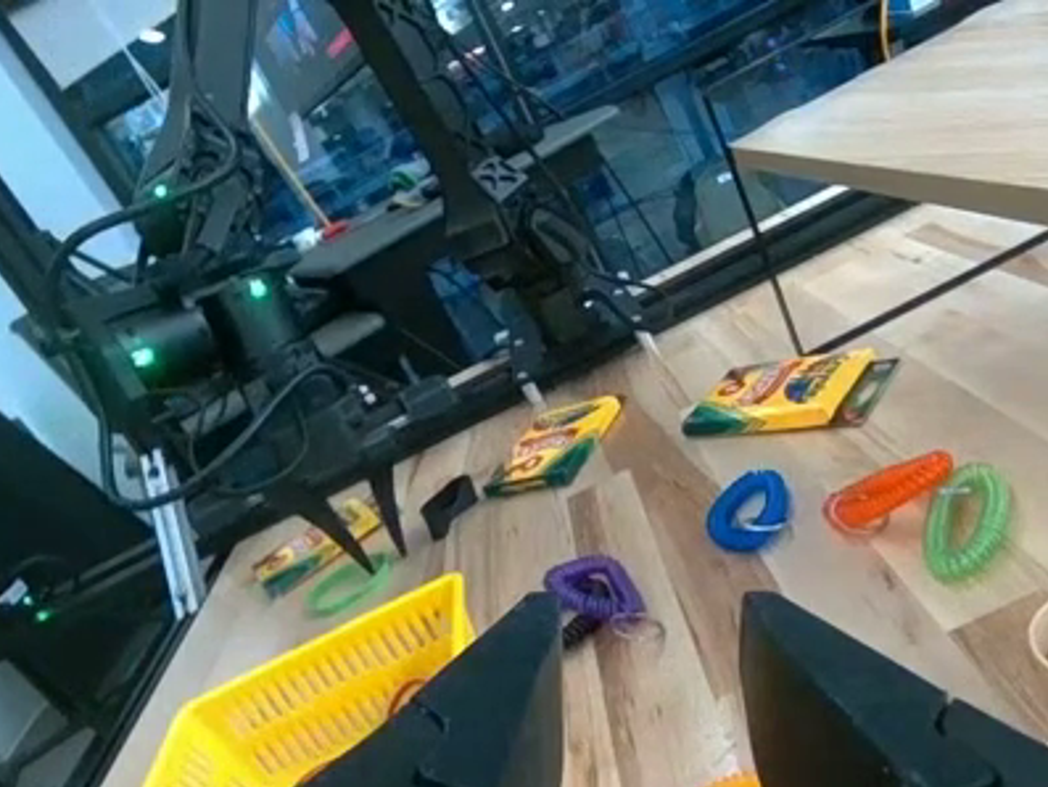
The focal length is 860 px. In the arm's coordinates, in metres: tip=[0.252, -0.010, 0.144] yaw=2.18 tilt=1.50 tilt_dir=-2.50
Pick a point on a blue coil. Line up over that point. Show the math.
Blue coil: at (740, 537)
Where the gripper would land: below the image
Offset right in the image ≈ -0.006 m
Offset up in the image ≈ 0.265 m
Image right, in the arm's axes = (cos(yaw), sin(yaw)) = (cos(2.18), sin(2.18)) = (-0.572, 0.820)
Image up, in the arm's axes = (-sin(yaw), cos(yaw)) = (-0.820, -0.572)
Move = offset right * image right + offset up * image up = -0.006 * (-0.572, 0.820) + 0.265 * (-0.820, -0.572) = (-0.214, -0.157) m
Target = tip + move = (0.252, -0.010) + (-0.214, -0.157) = (0.038, -0.167) m
Distance to move = sqrt((-0.214)^2 + (-0.157)^2) = 0.265 m
Lined up before the move (within 0.02 m)? 0.265 >= 0.02, so no
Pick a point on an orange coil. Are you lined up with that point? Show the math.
Orange coil: at (898, 484)
Where the gripper would land: below the image
Offset right in the image ≈ 0.067 m
Offset up in the image ≈ 0.250 m
Image right, in the arm's axes = (cos(yaw), sin(yaw)) = (cos(2.18), sin(2.18)) = (-0.572, 0.820)
Image up, in the arm's axes = (-sin(yaw), cos(yaw)) = (-0.820, -0.572)
Move = offset right * image right + offset up * image up = 0.067 * (-0.572, 0.820) + 0.250 * (-0.820, -0.572) = (-0.243, -0.088) m
Target = tip + move = (0.252, -0.010) + (-0.243, -0.088) = (0.009, -0.098) m
Distance to move = sqrt((-0.243)^2 + (-0.088)^2) = 0.258 m
Lined up (within 0.02 m)? 0.258 >= 0.02, so no
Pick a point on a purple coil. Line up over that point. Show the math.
Purple coil: at (587, 582)
Where the gripper would land: below the image
Offset right in the image ≈ -0.084 m
Offset up in the image ≈ 0.271 m
Image right, in the arm's axes = (cos(yaw), sin(yaw)) = (cos(2.18), sin(2.18)) = (-0.572, 0.820)
Image up, in the arm's axes = (-sin(yaw), cos(yaw)) = (-0.820, -0.572)
Move = offset right * image right + offset up * image up = -0.084 * (-0.572, 0.820) + 0.271 * (-0.820, -0.572) = (-0.174, -0.224) m
Target = tip + move = (0.252, -0.010) + (-0.174, -0.224) = (0.078, -0.234) m
Distance to move = sqrt((-0.174)^2 + (-0.224)^2) = 0.284 m
Lined up before the move (within 0.02 m)? 0.284 >= 0.02, so no
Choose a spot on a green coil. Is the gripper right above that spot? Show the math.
Green coil: at (956, 563)
Where the gripper would land: below the image
Offset right in the image ≈ 0.069 m
Offset up in the image ≈ 0.191 m
Image right, in the arm's axes = (cos(yaw), sin(yaw)) = (cos(2.18), sin(2.18)) = (-0.572, 0.820)
Image up, in the arm's axes = (-sin(yaw), cos(yaw)) = (-0.820, -0.572)
Move = offset right * image right + offset up * image up = 0.069 * (-0.572, 0.820) + 0.191 * (-0.820, -0.572) = (-0.196, -0.053) m
Target = tip + move = (0.252, -0.010) + (-0.196, -0.053) = (0.056, -0.063) m
Distance to move = sqrt((-0.196)^2 + (-0.053)^2) = 0.203 m
Lined up (within 0.02 m)? 0.203 >= 0.02, so no
